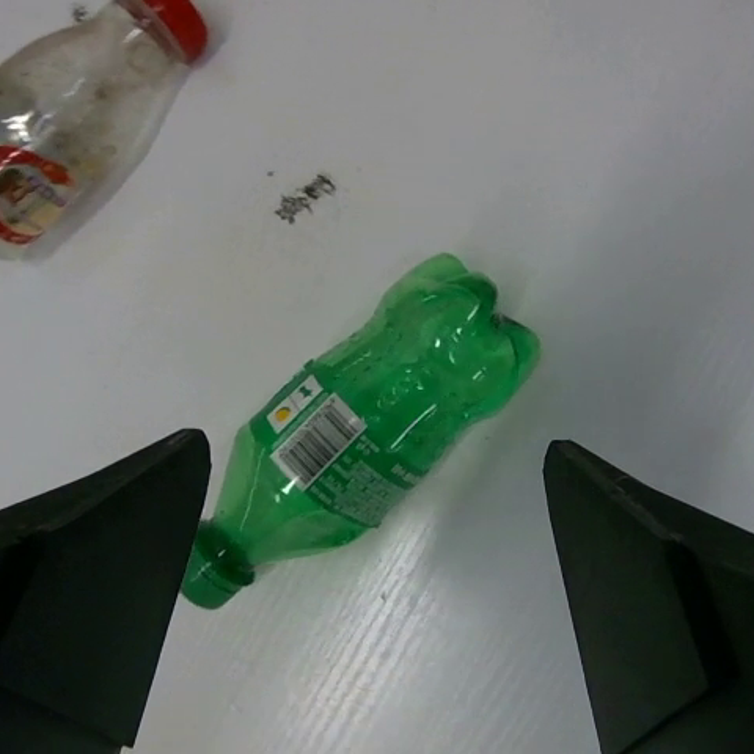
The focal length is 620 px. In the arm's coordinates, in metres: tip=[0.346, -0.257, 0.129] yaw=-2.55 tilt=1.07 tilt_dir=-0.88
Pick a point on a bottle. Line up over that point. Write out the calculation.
Bottle: at (373, 412)
Where the gripper would land: (417, 466)
Offset right in the picture: about -0.012 m
Offset up in the picture: about 0.018 m
Picture right, in the arm's axes = (cos(yaw), sin(yaw)) = (cos(-2.55), sin(-2.55)) = (-0.830, -0.558)
Picture up, in the arm's axes = (-sin(yaw), cos(yaw)) = (0.558, -0.830)
Move = offset right * picture right + offset up * picture up = -0.012 * (-0.830, -0.558) + 0.018 * (0.558, -0.830) = (0.020, -0.008) m
Goal = tip + move = (0.346, -0.257) + (0.020, -0.008) = (0.366, -0.265) m
Length of the move = sqrt(0.020^2 + (-0.008)^2) = 0.022 m
Lined up to begin with (within 0.02 m)? 0.022 >= 0.02, so no
